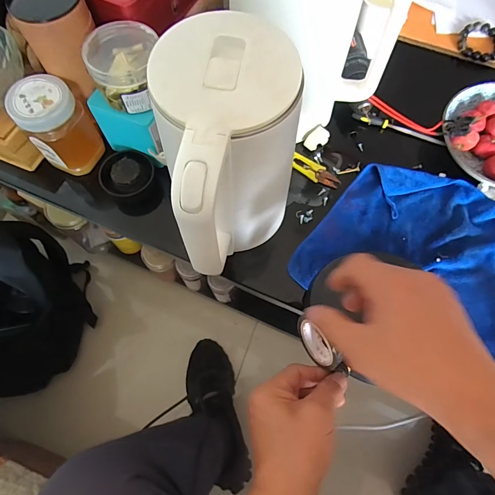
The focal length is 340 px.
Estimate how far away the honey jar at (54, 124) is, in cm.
44.4
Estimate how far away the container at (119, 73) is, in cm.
39.6
